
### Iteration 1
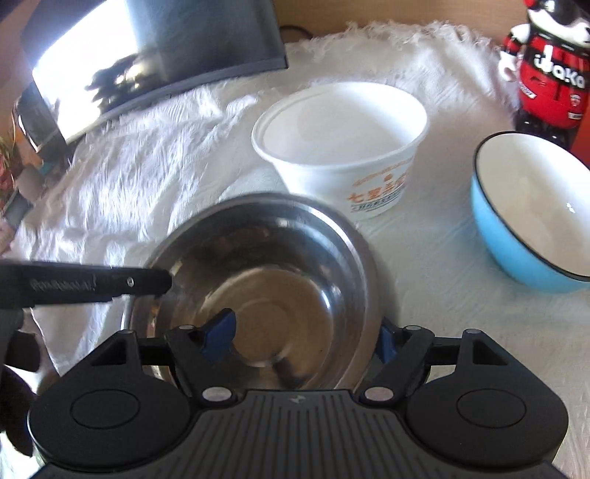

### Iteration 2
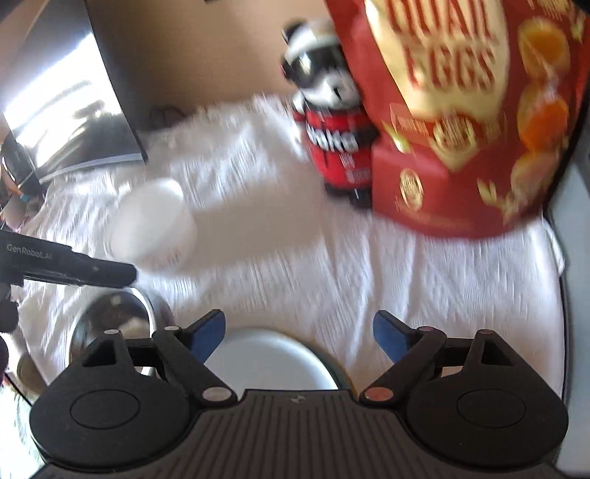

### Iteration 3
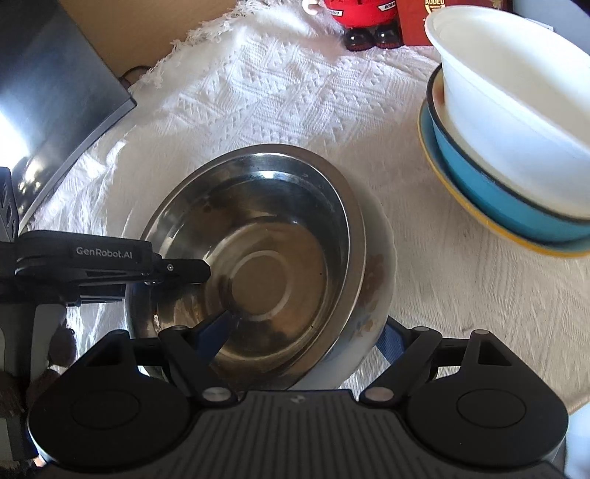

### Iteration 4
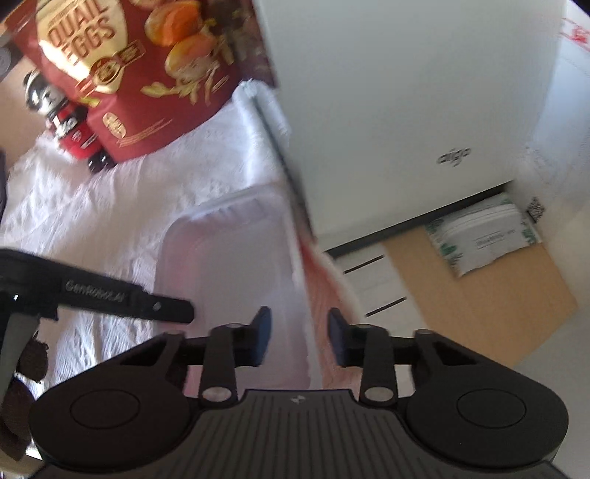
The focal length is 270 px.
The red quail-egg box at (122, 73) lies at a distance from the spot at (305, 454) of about 16.3 inches.
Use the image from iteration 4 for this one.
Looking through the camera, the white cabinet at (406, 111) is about 5.1 inches away.
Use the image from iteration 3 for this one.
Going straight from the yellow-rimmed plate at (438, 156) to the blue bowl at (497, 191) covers 1.8 inches.
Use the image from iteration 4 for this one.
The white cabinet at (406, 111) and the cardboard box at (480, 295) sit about 5.9 inches from each other.
